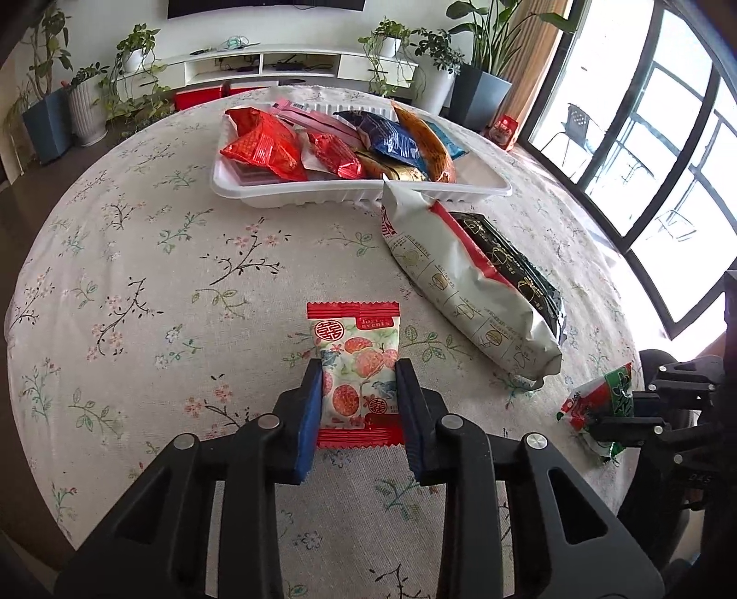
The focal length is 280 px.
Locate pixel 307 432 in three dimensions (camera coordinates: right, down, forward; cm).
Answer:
(-1.6, 4.2, 7.9)

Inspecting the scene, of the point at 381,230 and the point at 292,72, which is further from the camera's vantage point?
the point at 292,72

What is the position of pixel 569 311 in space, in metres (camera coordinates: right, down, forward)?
(0.188, 0.015, 0.204)

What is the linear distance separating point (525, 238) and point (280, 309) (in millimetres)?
248

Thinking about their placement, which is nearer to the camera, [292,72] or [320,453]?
[320,453]

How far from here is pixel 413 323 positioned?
0.165 m

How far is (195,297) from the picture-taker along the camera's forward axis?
148 millimetres

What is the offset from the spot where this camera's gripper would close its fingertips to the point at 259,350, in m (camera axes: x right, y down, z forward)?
(-0.051, -0.006, 0.008)

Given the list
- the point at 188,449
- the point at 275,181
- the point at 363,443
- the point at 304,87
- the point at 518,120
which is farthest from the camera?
the point at 518,120

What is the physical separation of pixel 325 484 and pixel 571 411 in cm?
15.3

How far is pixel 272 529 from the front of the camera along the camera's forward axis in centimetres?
4.5

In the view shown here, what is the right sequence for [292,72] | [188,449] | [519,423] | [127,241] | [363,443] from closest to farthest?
[188,449] < [363,443] < [519,423] < [127,241] < [292,72]

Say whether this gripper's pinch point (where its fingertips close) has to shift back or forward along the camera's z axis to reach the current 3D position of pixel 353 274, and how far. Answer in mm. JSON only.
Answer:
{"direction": "forward", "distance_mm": 49}

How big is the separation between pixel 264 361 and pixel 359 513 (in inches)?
3.45

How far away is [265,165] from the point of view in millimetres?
196

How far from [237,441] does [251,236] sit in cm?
14.8

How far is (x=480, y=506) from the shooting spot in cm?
4.7

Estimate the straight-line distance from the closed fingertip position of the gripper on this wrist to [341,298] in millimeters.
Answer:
51

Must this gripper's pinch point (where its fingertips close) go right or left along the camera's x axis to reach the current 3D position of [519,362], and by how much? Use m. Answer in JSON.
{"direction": "right", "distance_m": 0.086}

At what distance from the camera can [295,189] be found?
17.4 cm

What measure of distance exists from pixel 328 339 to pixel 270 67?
6.834 ft

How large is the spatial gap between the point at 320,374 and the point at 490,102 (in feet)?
7.979

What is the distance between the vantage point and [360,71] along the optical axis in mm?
1431

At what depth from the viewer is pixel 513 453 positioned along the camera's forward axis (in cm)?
6.4

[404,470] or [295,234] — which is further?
[295,234]

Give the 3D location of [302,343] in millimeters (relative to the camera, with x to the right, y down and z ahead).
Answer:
(-30, 25, 146)

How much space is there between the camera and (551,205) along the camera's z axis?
0.332m
